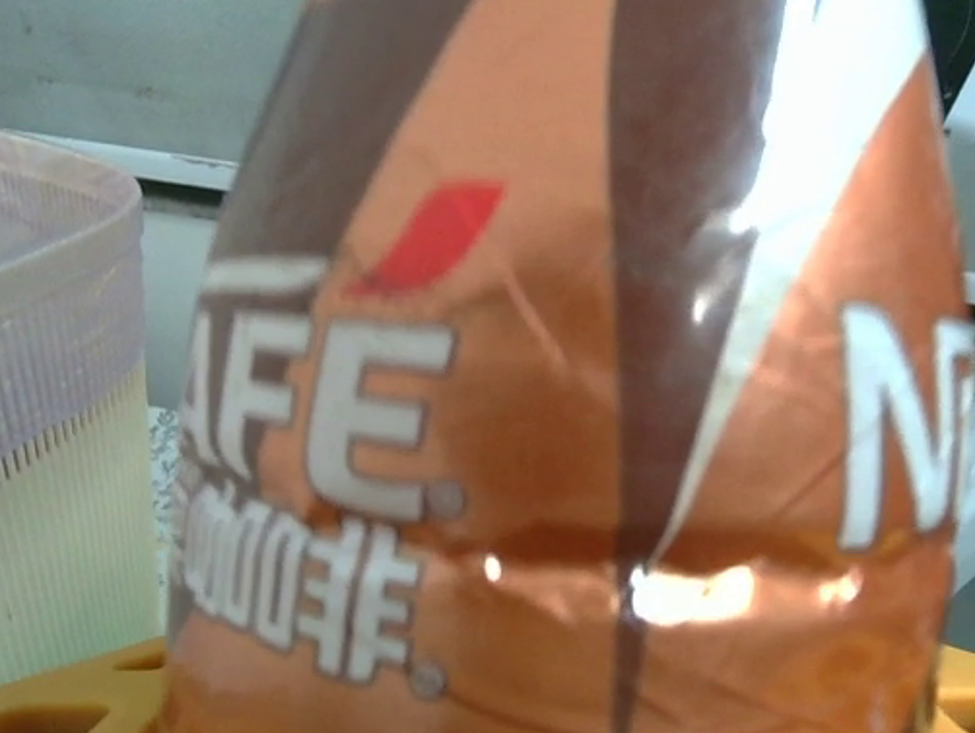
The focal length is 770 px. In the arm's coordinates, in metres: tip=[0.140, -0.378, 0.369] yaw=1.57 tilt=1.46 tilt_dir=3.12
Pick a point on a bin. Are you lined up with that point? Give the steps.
Bin: pixel (4, 393)
Spot straight below the gripper: (516, 656)
Gap right in the image: about -0.205 m
Gap up in the image: about 0.209 m
Image right, in the arm's axes = (cos(yaw), sin(yaw)) = (cos(1.57), sin(1.57)) = (0.001, 1.000)
Image up, in the arm's axes = (-sin(yaw), cos(yaw)) = (-1.000, 0.001)
Move = gap right * image right + gap up * image up = -0.205 * (0.001, 1.000) + 0.209 * (-1.000, 0.001) = (-0.209, -0.205) m
New position = tip + move = (0.140, -0.378) + (-0.209, -0.205) = (-0.069, -0.583) m
Distance to move = sqrt((-0.209)^2 + (-0.205)^2) = 0.293 m
Lined up (within 0.02 m)? 0.293 >= 0.02, so no
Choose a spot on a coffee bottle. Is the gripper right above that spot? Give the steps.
Coffee bottle: pixel (568, 393)
Spot straight below the gripper: (516, 656)
Gap right in the image: about -0.002 m
Gap up in the image: about -0.017 m (as if seen from straight overhead; perspective puts the point's pixel above the landing spot)
Image right, in the arm's axes = (cos(yaw), sin(yaw)) = (cos(1.57), sin(1.57)) = (0.001, 1.000)
Image up, in the arm's axes = (-sin(yaw), cos(yaw)) = (-1.000, 0.001)
Move = gap right * image right + gap up * image up = -0.002 * (0.001, 1.000) + (-0.017) * (-1.000, 0.001) = (0.017, -0.002) m
New position = tip + move = (0.140, -0.378) + (0.017, -0.002) = (0.157, -0.380) m
Distance to move = sqrt(0.017^2 + (-0.002)^2) = 0.017 m
Lined up (within 0.02 m)? 0.017 < 0.02, so yes
